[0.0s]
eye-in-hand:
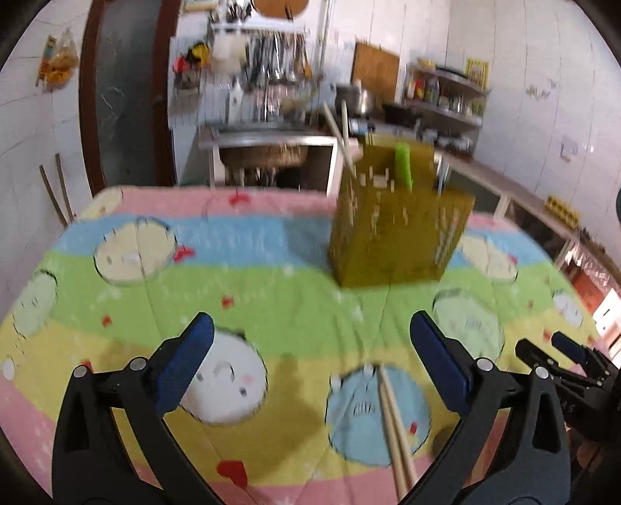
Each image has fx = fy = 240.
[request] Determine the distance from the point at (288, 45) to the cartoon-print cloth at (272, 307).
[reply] In the real scene, the point at (288, 45) and the cartoon-print cloth at (272, 307) are separated by 153.4 centimetres, point to point.
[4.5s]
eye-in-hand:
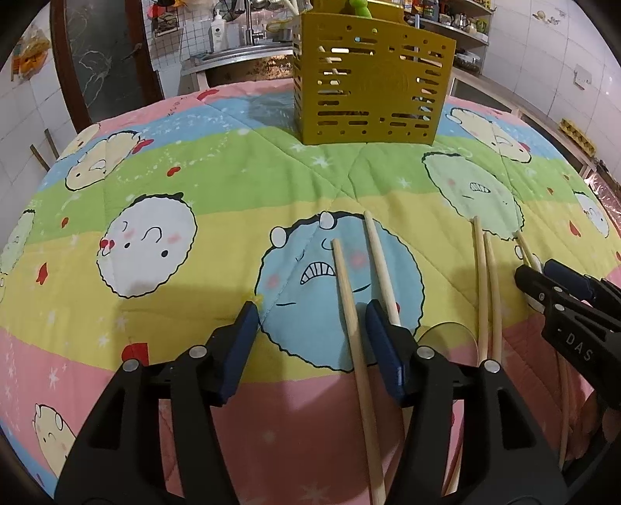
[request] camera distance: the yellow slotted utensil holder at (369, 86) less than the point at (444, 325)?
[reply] no
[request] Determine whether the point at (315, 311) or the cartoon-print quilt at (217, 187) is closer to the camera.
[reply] Weighing the point at (315, 311) against the cartoon-print quilt at (217, 187) for camera distance, the nearer is the point at (315, 311).
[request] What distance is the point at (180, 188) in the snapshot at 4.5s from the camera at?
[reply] The point at (180, 188) in the snapshot at 4.5s has a depth from the camera of 17.6 centimetres.
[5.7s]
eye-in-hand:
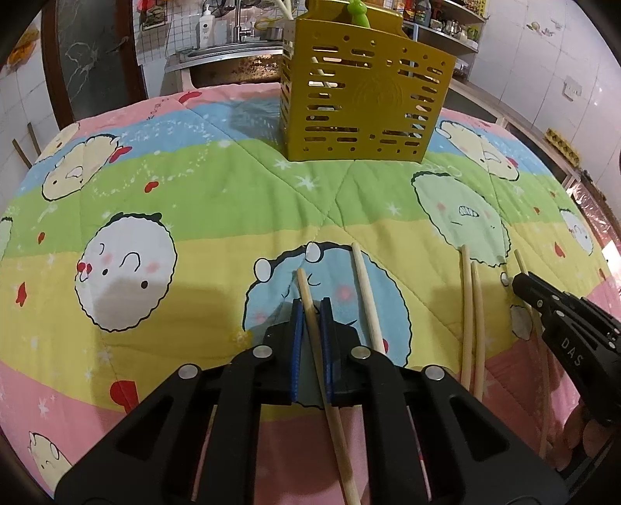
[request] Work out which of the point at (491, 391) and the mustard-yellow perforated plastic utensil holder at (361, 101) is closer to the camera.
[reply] Measured from the camera, the closer of the point at (491, 391) and the mustard-yellow perforated plastic utensil holder at (361, 101) is the point at (491, 391).
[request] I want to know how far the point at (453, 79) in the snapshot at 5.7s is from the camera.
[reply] Seen from the camera, the point at (453, 79) in the snapshot at 5.7s lies at a depth of 101.9 centimetres.
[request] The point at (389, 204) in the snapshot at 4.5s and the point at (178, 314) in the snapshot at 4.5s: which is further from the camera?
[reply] Of the point at (389, 204) in the snapshot at 4.5s and the point at (178, 314) in the snapshot at 4.5s, the one farther from the camera is the point at (389, 204) in the snapshot at 4.5s.
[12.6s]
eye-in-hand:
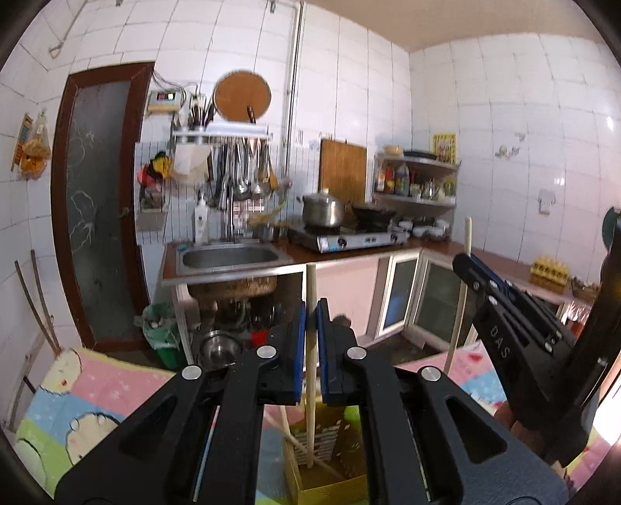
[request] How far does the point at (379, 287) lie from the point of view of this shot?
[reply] The point at (379, 287) sits 144.7 centimetres from the camera.
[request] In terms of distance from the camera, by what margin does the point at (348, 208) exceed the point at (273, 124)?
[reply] The point at (348, 208) sits deeper in the scene than the point at (273, 124), by 26.1 centimetres.
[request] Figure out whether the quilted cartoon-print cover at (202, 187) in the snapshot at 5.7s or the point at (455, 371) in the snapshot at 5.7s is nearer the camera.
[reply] Comparing how far the point at (455, 371) in the snapshot at 5.7s and the quilted cartoon-print cover at (202, 187) in the snapshot at 5.7s are from the camera, the nearer is the point at (455, 371) in the snapshot at 5.7s.
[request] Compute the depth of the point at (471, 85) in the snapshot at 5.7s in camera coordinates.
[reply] Along the camera's viewing axis, the point at (471, 85) in the snapshot at 5.7s is 111.7 centimetres out.
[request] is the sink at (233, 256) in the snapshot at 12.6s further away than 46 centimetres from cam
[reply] yes
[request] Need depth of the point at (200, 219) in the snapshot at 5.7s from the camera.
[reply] Seen from the camera, the point at (200, 219) in the snapshot at 5.7s lies at a depth of 15.7 centimetres.
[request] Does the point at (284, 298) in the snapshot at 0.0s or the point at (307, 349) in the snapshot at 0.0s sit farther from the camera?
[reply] Of the pair the point at (284, 298) in the snapshot at 0.0s and the point at (307, 349) in the snapshot at 0.0s, the one farther out is the point at (284, 298) in the snapshot at 0.0s.
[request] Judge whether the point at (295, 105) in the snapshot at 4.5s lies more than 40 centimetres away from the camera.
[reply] no
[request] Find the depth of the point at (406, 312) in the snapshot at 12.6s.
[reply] The point at (406, 312) in the snapshot at 12.6s lies at roughly 163.9 centimetres from the camera.
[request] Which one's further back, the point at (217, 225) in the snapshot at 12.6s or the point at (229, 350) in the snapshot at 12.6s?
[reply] Of the point at (217, 225) in the snapshot at 12.6s and the point at (229, 350) in the snapshot at 12.6s, the one sitting further away is the point at (217, 225) in the snapshot at 12.6s.
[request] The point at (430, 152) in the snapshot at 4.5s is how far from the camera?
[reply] The photo places the point at (430, 152) in the snapshot at 4.5s at a depth of 21.0 centimetres.
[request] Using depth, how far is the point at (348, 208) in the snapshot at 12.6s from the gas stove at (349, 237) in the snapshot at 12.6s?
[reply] From the point at (348, 208) in the snapshot at 12.6s to the gas stove at (349, 237) in the snapshot at 12.6s it is 44.2 centimetres.
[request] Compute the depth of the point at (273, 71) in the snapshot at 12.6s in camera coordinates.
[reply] Measured from the camera, the point at (273, 71) in the snapshot at 12.6s is 127.1 centimetres away.
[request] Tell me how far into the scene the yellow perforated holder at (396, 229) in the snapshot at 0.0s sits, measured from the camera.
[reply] The yellow perforated holder at (396, 229) in the snapshot at 0.0s is at a depth of 23.5 centimetres.
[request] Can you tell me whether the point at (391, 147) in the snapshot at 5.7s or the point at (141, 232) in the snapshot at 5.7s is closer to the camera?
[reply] Between the point at (391, 147) in the snapshot at 5.7s and the point at (141, 232) in the snapshot at 5.7s, the one more in the foreground is the point at (141, 232) in the snapshot at 5.7s.
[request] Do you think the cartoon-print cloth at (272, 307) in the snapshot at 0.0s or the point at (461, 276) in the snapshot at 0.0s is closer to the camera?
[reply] Of the point at (461, 276) in the snapshot at 0.0s and the cartoon-print cloth at (272, 307) in the snapshot at 0.0s, the one nearer the lens is the cartoon-print cloth at (272, 307) in the snapshot at 0.0s.
